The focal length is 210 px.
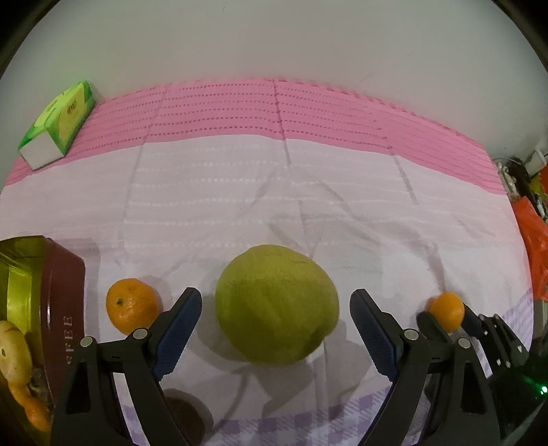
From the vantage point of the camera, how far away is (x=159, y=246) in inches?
5.61

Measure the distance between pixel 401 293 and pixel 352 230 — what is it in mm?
72

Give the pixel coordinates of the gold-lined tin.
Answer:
[60, 309]

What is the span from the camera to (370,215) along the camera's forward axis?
0.179 meters

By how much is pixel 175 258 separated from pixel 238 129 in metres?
0.146

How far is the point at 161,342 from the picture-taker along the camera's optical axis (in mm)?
64

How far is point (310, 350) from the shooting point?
0.293 feet

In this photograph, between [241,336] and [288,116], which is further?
[288,116]

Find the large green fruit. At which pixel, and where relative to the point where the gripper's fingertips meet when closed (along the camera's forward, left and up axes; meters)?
[278, 304], offset (-0.047, -0.002, 0.005)

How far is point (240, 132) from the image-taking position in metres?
0.200

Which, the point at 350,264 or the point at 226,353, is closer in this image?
the point at 226,353

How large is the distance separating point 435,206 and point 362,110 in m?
0.174

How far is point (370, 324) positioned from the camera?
0.268ft

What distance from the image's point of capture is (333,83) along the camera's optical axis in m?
0.268

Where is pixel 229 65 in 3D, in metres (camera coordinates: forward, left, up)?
(0.230, 0.065, 0.243)

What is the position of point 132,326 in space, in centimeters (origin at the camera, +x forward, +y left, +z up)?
(9.7, 8.6, -5.7)

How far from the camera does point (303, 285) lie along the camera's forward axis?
8.9 cm

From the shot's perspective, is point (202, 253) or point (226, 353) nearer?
point (226, 353)

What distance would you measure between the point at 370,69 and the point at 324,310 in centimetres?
35.7

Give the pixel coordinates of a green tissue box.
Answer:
(58,125)
